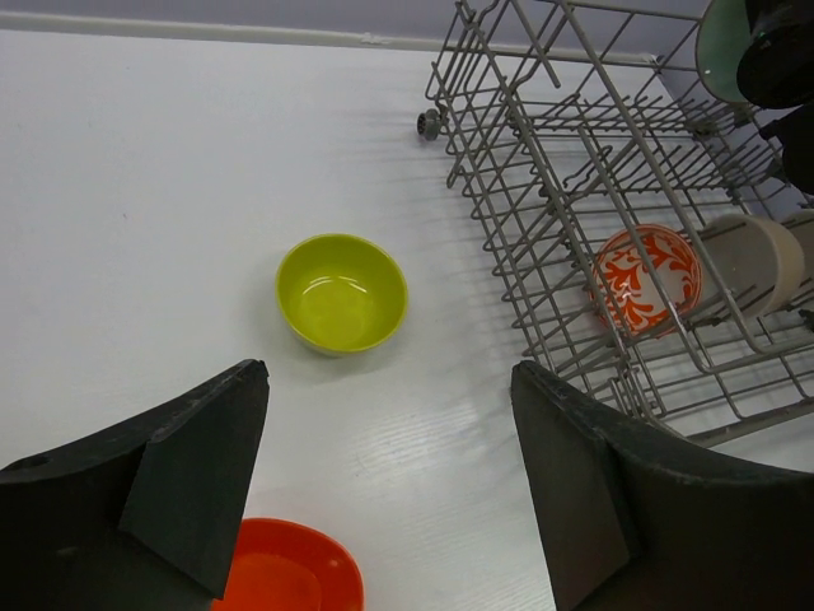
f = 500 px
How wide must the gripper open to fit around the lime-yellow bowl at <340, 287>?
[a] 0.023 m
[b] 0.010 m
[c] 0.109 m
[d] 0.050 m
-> [c] 0.109 m
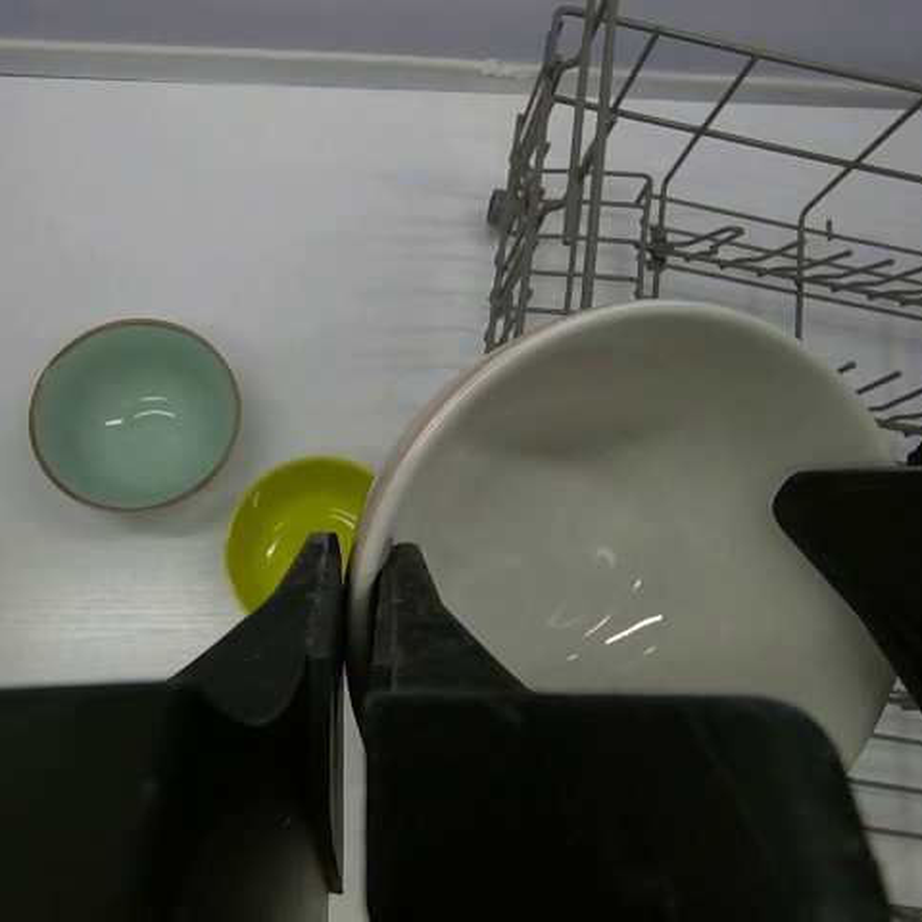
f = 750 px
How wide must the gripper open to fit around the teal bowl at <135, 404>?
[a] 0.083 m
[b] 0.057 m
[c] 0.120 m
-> [c] 0.120 m
